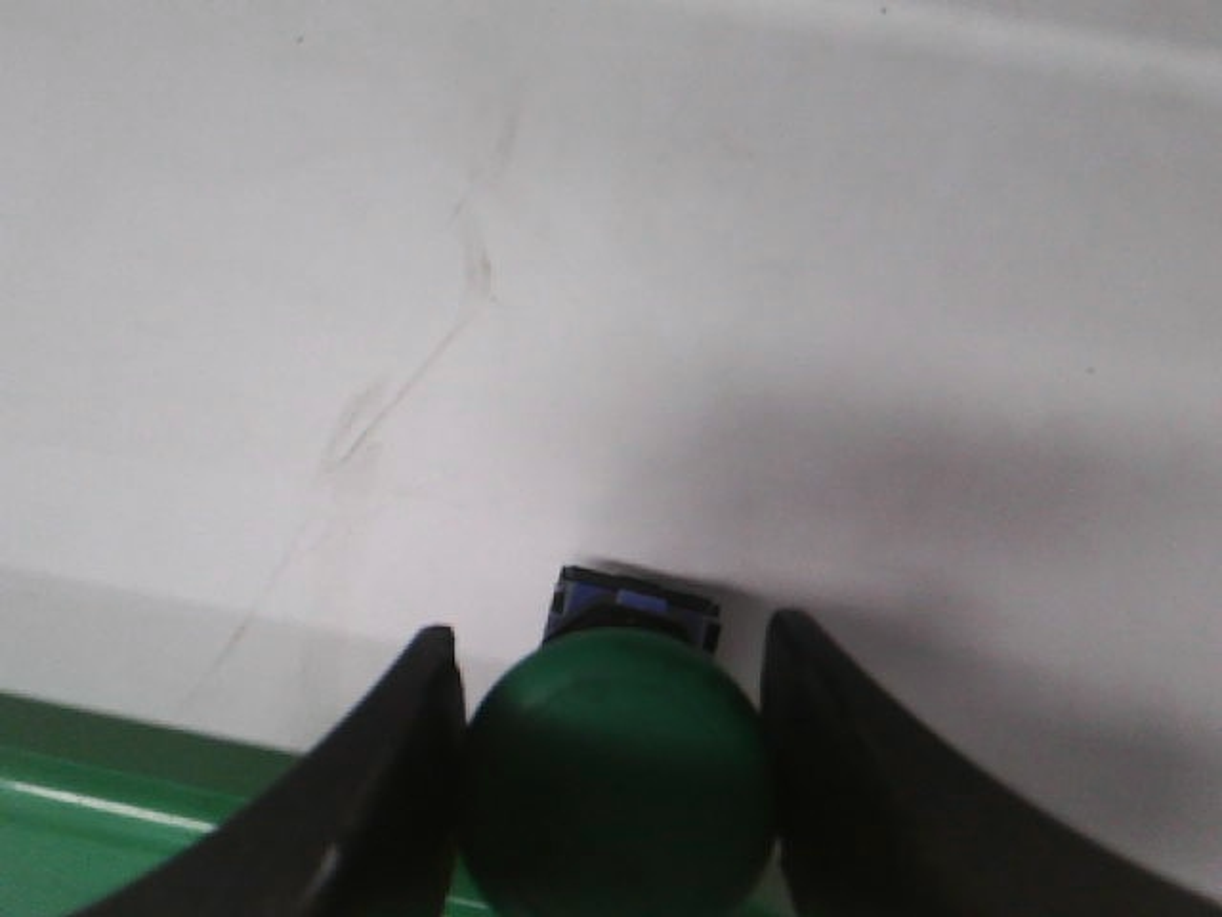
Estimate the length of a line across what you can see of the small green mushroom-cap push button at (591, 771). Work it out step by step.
Real size ≈ 3.3 cm
Opposite edges: (464, 771), (768, 771)
Size in pixels = 768 - 464 = 304 px
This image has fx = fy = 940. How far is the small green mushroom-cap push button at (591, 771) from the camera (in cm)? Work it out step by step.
Depth = focal length × real size / size in pixels = 940 × 3.3 / 304 = 10.2 cm
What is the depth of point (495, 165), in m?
0.193
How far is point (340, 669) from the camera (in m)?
0.186
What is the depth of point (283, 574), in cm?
18.9
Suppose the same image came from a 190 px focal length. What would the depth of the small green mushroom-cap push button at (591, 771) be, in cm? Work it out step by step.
Depth = focal length × real size / size in pixels = 190 × 3.3 / 304 = 2.1 cm
